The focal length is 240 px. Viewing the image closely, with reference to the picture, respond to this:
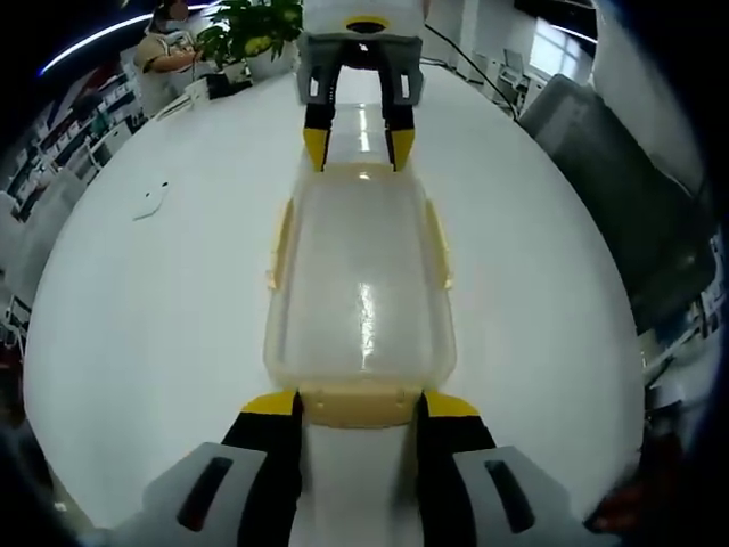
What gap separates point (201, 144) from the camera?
27.5 cm

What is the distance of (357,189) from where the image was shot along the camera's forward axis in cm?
18.8

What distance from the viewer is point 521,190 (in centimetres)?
20.6

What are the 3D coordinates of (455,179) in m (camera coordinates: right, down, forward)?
(0.092, -0.100, 0.207)

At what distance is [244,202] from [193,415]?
0.181 metres

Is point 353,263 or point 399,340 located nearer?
point 399,340

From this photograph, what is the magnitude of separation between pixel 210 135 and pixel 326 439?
44.1 centimetres

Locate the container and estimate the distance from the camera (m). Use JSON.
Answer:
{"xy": [359, 290], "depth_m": 0.142}

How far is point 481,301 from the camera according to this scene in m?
0.147

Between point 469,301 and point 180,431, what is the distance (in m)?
0.217

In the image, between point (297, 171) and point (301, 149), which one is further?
point (301, 149)

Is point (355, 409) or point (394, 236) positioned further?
point (394, 236)

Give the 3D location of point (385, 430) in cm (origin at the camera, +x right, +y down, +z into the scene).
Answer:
(1.4, 7.9, 11.1)

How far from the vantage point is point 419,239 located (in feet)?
0.541

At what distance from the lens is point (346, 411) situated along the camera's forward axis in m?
0.106

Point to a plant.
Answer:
[252, 29]

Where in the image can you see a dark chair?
(621,194)

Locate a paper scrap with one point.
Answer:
(149,202)

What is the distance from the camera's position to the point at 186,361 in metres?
0.128

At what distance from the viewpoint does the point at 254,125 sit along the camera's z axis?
28.1 centimetres
